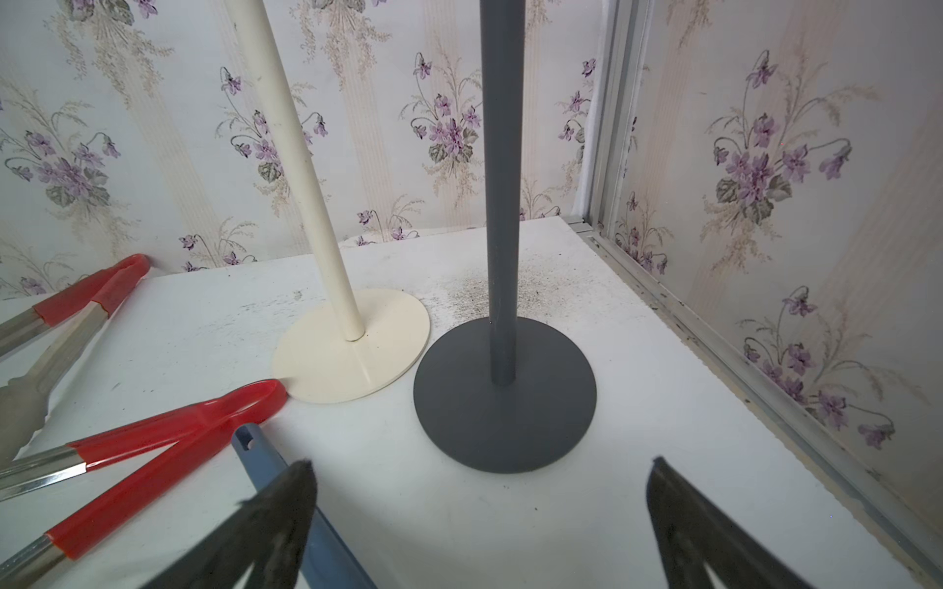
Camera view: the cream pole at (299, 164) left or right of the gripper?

left

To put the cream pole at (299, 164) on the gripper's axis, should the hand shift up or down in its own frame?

up

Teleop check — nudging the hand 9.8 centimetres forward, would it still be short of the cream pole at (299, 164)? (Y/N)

Y

